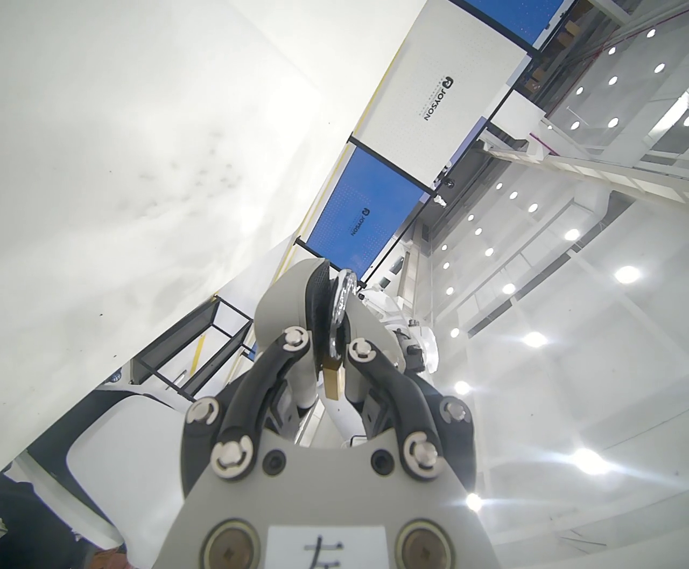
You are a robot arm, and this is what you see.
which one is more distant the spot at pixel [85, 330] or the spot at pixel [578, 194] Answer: spot at pixel [578, 194]
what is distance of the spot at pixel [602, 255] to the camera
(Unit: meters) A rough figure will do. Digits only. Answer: 3.9
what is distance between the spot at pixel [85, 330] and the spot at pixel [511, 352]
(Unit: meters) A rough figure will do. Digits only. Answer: 5.7
